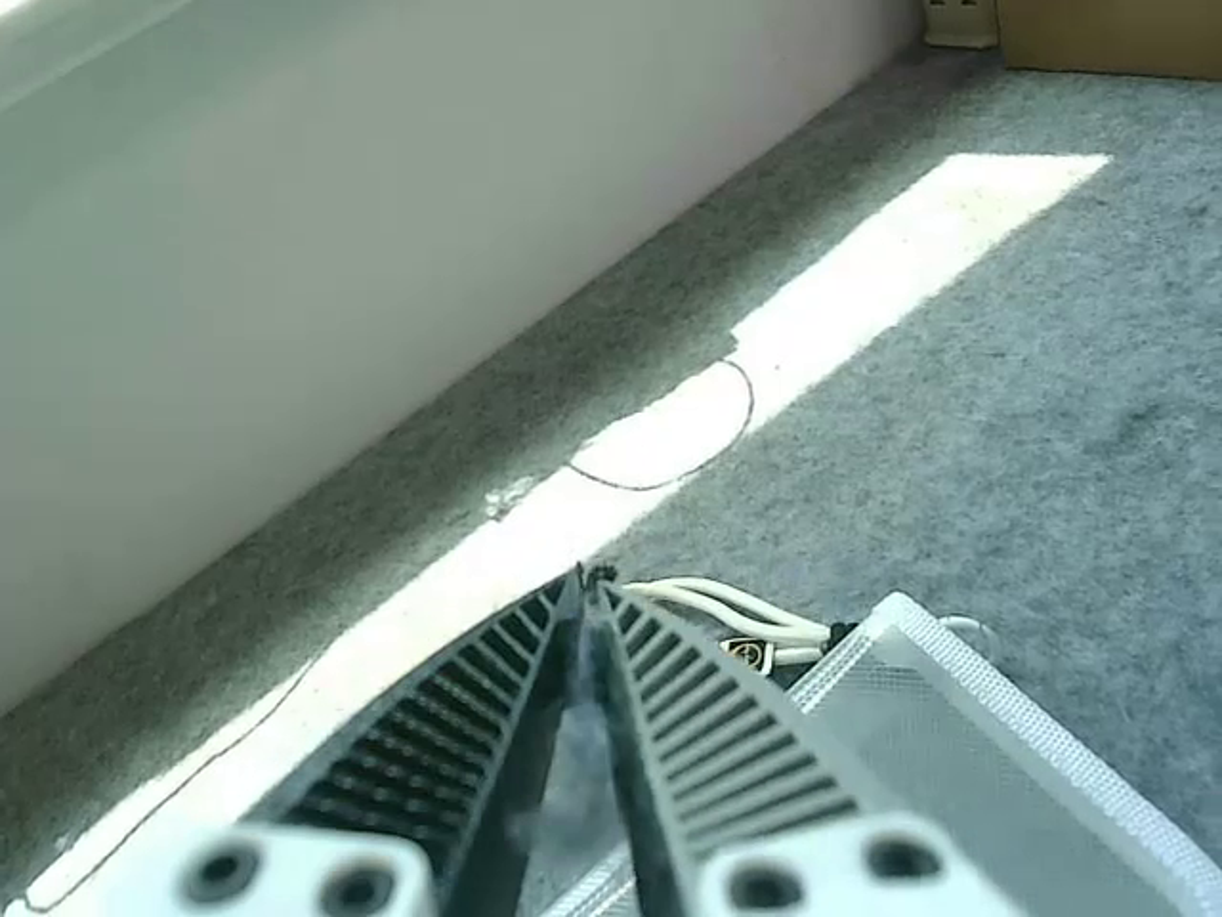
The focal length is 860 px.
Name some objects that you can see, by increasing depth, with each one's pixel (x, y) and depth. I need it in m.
gray mesh pouch: [944, 736]; 0.260 m
white cable: [795, 639]; 0.305 m

